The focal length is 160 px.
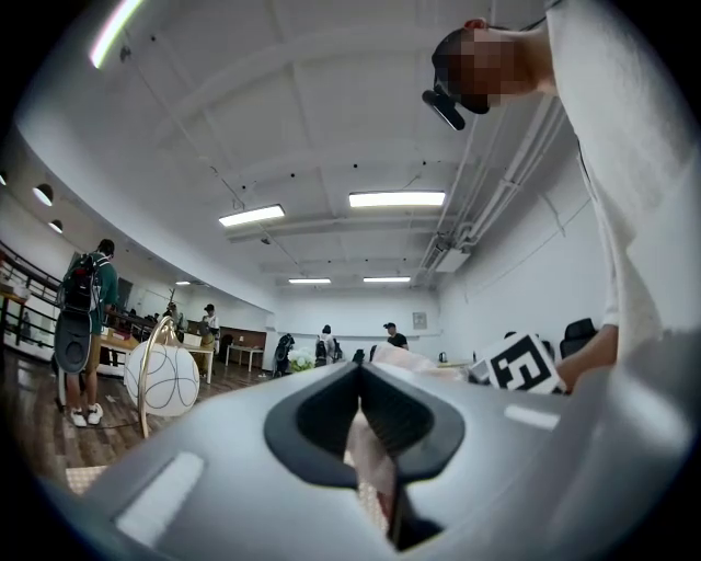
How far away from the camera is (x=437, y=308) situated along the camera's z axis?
5.00 meters

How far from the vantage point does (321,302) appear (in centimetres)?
527.0

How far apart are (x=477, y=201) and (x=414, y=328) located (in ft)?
12.58

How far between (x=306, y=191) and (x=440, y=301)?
488.8 cm

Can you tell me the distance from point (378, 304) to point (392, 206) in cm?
309.8

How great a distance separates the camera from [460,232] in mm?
2667

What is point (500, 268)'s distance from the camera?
7.742 feet

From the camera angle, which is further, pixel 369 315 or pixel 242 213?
pixel 369 315

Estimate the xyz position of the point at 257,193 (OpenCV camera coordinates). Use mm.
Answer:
(-1824, -1665, 2705)

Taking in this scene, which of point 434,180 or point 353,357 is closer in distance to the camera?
point 434,180

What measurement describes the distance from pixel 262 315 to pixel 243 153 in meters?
4.70

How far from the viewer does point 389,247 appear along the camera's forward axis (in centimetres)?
398.4

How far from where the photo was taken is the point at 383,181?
2511mm

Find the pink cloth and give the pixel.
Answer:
(370, 466)

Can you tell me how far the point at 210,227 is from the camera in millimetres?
3108

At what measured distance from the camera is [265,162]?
2.16 metres

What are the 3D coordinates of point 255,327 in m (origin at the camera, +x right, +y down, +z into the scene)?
(-3.281, 1.590, 4.999)
